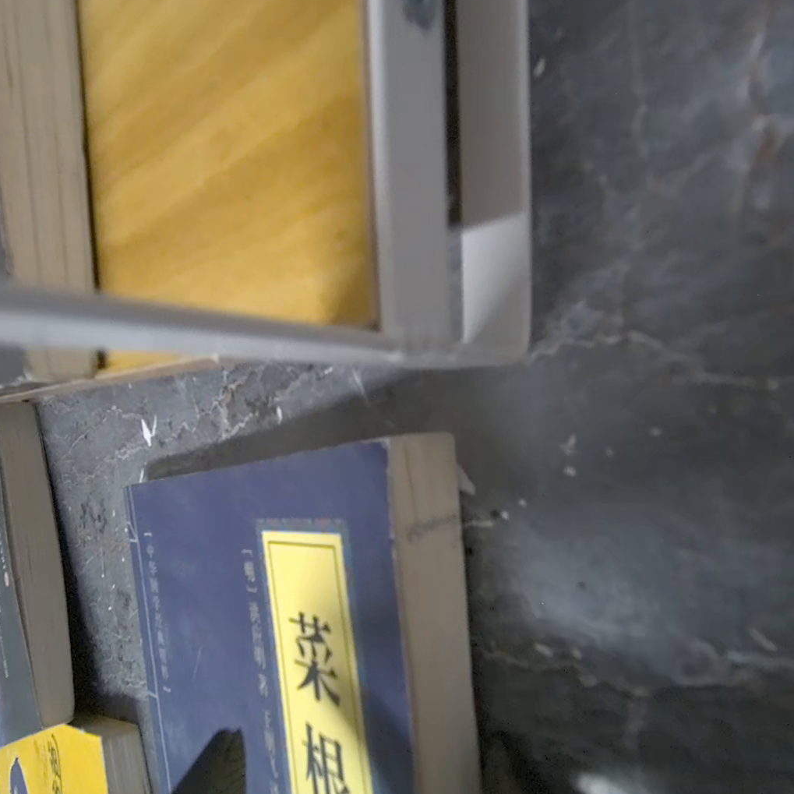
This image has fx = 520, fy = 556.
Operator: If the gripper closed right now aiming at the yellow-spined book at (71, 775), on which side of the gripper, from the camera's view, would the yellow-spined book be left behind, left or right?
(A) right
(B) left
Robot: (B)
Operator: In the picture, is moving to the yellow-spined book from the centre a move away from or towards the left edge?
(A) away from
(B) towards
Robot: (B)
